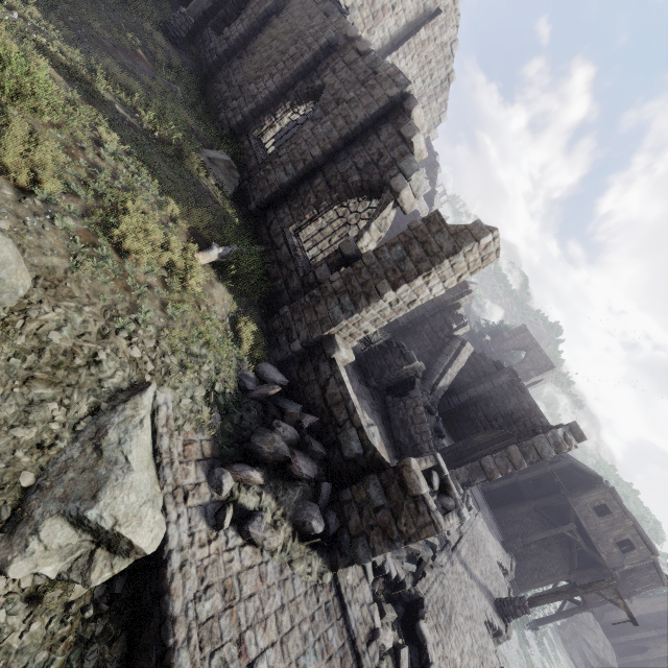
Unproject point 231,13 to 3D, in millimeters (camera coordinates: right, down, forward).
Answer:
(-5266, -16441, 17109)

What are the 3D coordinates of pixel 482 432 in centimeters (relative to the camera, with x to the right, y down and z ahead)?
(703, 466, 1579)

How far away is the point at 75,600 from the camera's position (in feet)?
11.7

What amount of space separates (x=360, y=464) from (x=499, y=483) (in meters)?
28.2

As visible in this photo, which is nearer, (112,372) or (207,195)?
(112,372)

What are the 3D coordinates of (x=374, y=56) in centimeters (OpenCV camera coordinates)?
(129, -889, 1071)

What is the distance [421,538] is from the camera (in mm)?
5961

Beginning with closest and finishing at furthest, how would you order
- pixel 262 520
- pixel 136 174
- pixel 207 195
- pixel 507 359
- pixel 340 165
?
pixel 262 520
pixel 136 174
pixel 207 195
pixel 340 165
pixel 507 359

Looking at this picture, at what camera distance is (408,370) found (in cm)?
1259

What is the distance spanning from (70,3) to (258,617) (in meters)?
15.4

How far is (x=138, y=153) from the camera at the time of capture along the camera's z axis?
699 cm

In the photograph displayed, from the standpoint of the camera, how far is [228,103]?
1427 cm

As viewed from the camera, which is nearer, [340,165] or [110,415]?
[110,415]

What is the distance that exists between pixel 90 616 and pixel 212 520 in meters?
1.60

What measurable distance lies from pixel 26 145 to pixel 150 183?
104 inches

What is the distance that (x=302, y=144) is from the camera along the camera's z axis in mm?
10617

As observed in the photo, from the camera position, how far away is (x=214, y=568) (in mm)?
4609

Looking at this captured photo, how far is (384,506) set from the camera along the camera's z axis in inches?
252

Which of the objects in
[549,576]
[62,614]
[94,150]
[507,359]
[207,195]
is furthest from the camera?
[507,359]

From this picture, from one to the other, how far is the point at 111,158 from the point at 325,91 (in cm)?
812

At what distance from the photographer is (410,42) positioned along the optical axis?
17.2 m

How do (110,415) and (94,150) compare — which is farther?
(94,150)

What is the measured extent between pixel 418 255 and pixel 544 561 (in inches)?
1227
